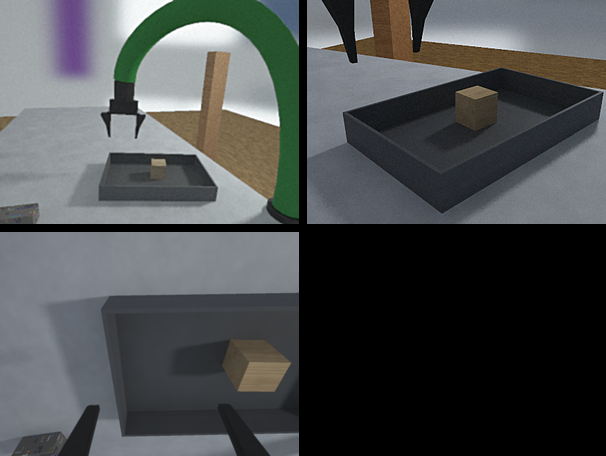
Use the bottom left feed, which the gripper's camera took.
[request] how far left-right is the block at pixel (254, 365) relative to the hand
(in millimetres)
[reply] About 106 mm right, I think.
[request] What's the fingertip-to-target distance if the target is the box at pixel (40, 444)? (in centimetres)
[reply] About 30.8 cm.
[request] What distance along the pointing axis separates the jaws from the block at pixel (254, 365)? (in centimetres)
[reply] 6.4 cm more.
